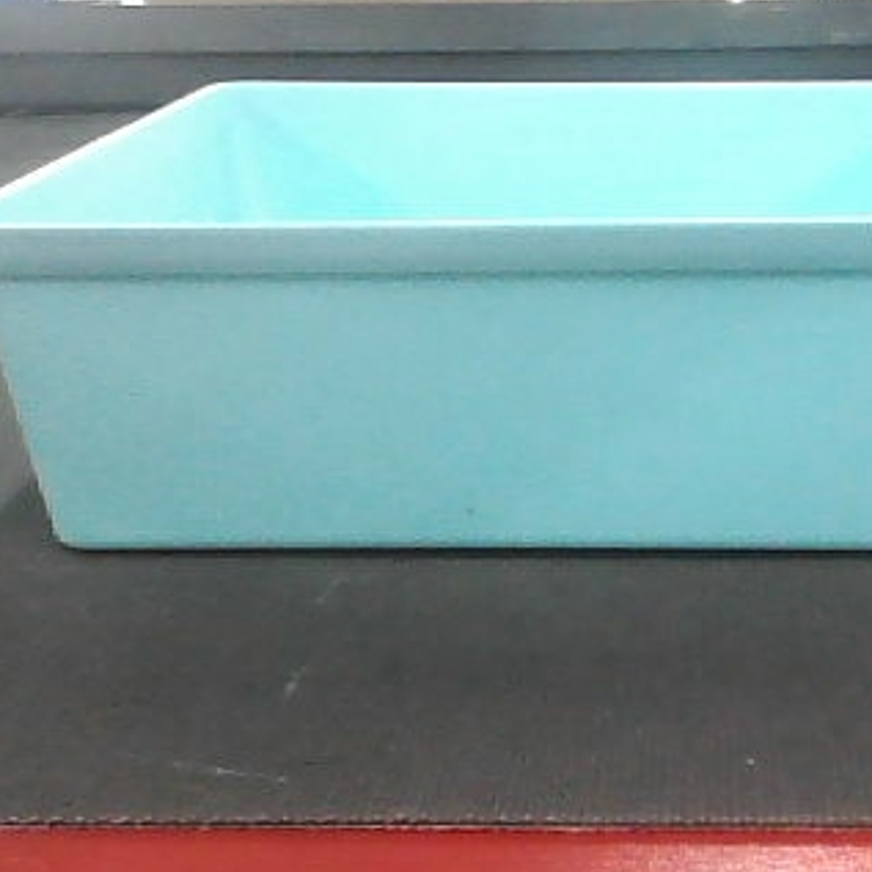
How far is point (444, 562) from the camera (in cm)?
39.4
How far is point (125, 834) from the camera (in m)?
0.29
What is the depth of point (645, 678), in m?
0.34
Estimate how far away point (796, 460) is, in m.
0.38
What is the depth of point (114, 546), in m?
0.40
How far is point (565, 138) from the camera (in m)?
0.57
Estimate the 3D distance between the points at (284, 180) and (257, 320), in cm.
23.9
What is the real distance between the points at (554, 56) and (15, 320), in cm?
80.2
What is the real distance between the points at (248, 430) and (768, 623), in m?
0.15
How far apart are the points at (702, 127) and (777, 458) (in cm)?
23.7
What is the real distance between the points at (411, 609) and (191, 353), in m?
0.09
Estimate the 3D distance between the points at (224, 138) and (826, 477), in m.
0.33
